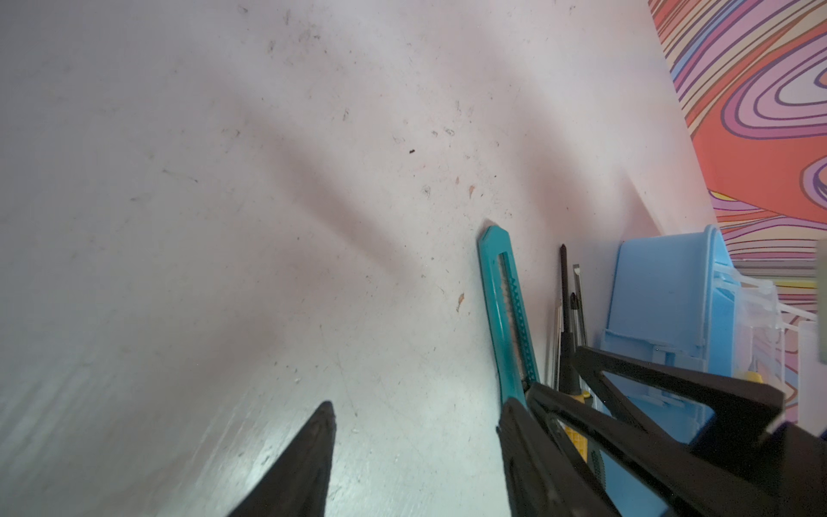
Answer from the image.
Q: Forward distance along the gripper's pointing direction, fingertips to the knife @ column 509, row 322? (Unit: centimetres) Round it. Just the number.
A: 9
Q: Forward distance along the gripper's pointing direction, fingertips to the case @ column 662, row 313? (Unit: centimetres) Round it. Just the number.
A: 14
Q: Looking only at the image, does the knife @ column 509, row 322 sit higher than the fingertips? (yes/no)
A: yes
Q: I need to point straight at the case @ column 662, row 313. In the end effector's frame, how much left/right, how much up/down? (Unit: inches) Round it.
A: right by 9, down by 3
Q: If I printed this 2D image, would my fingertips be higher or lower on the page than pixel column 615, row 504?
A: higher
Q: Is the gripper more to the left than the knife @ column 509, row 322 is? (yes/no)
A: yes
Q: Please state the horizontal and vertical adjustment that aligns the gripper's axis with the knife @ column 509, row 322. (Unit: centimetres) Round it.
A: right by 6, down by 3
